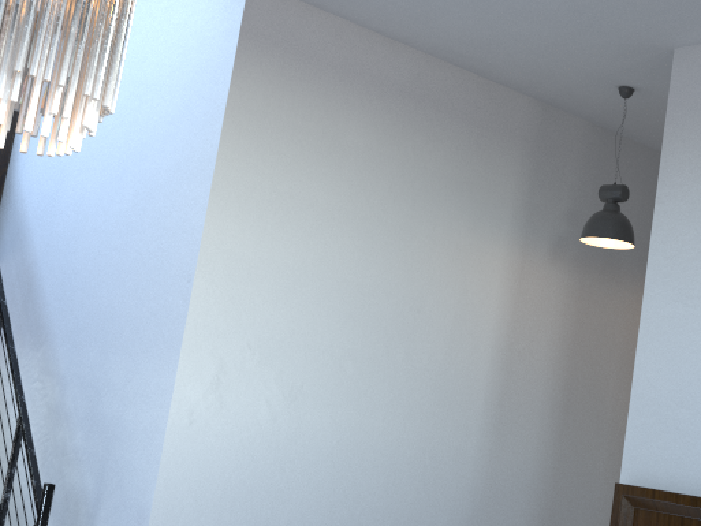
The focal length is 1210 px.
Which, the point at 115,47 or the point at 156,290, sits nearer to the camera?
the point at 115,47

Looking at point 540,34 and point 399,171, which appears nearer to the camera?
point 540,34

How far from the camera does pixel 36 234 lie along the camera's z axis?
23.8ft

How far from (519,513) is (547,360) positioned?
2.92ft

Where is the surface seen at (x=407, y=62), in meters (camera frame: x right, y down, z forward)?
(0.31, -1.07, 6.41)

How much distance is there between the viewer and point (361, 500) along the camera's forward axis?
20.4 ft

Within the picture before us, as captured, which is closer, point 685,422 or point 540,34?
point 685,422

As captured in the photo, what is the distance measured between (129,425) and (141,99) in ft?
5.78

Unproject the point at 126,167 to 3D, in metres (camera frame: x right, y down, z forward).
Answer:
(-1.17, -0.50, 6.49)

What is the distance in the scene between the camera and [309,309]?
19.8 ft

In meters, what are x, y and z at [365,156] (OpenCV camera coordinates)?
(0.08, -0.55, 6.24)

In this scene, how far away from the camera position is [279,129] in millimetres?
5935

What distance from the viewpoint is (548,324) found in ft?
23.0

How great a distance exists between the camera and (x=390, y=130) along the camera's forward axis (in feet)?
20.8

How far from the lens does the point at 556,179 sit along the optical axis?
7070 mm

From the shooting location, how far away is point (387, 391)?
6.31 metres

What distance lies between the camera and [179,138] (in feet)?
19.9

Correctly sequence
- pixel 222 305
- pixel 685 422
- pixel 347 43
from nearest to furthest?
pixel 685 422, pixel 222 305, pixel 347 43

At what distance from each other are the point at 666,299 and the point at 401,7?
1890 millimetres

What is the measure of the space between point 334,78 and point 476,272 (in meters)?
1.37

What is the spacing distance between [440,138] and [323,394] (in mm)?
1538

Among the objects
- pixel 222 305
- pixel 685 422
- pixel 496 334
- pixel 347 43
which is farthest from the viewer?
pixel 496 334

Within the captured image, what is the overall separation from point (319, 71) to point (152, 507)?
2.24 m
